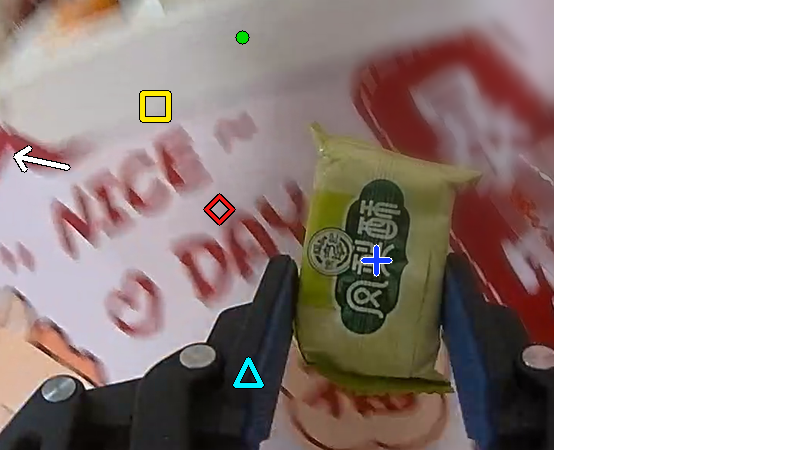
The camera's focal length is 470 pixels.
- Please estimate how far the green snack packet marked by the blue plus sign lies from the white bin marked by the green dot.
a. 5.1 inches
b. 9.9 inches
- a
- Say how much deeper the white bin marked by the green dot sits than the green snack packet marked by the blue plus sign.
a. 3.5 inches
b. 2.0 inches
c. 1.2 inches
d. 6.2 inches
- a
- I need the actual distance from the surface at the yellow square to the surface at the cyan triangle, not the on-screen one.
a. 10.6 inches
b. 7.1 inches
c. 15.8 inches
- b
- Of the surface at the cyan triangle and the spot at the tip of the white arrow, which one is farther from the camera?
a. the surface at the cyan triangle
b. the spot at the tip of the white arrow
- b
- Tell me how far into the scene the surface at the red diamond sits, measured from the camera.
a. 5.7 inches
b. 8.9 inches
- b
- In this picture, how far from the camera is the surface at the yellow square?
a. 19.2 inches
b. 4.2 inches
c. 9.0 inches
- c
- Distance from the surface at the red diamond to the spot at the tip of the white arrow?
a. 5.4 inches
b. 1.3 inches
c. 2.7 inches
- a
